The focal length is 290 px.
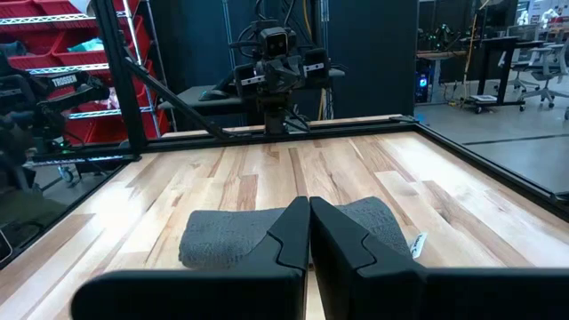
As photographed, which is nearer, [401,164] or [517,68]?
[401,164]

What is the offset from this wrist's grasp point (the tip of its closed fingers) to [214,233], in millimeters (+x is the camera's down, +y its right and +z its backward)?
(65, -93, -227)

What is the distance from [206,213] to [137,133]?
476 mm

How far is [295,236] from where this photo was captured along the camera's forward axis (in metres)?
0.072

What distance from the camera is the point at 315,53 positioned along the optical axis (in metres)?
0.572

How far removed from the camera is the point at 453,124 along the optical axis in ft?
10.182

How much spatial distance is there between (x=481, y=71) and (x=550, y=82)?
0.872 meters

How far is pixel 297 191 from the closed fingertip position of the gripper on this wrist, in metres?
0.392

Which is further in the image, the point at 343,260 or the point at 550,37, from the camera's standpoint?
the point at 550,37

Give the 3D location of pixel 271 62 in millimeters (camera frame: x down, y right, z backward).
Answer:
(-192, -27, -562)

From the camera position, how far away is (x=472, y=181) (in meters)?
0.477

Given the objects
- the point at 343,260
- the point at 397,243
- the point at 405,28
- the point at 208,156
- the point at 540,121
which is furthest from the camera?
the point at 540,121

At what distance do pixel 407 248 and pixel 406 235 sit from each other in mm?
60

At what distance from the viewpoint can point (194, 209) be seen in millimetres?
469

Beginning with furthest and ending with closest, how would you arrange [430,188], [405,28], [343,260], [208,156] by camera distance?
[405,28], [208,156], [430,188], [343,260]

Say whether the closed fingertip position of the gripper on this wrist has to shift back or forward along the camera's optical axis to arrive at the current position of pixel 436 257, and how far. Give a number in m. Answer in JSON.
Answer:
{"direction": "forward", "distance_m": 0.212}

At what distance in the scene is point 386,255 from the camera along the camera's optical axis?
2.48 inches

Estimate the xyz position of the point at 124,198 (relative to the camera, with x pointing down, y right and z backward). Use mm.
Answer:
(68, -296, -525)

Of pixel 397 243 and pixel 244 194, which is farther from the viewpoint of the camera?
pixel 244 194

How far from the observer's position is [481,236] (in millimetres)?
346

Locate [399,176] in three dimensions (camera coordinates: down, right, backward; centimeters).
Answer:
(2.7, 20.7, -52.3)

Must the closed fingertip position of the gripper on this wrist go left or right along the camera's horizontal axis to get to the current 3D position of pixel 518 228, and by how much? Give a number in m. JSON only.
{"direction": "right", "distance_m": 0.279}

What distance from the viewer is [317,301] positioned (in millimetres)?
290

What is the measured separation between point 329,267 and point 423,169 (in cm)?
52.9

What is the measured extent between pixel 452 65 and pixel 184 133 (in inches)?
148.07

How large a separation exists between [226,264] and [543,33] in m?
4.629

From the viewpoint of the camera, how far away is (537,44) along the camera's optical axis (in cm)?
324.2
